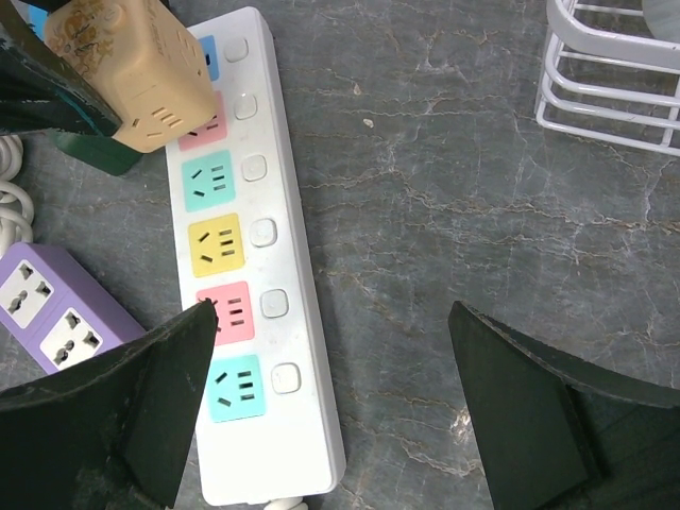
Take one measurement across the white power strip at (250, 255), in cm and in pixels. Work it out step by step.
True size ≈ 7.9 cm
Edges: (179, 267), (307, 246)
Apparent size = √((307 − 179)² + (267 − 246)²) = 130 px
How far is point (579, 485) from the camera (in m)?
0.07
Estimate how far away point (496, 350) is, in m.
0.10
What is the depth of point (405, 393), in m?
0.24
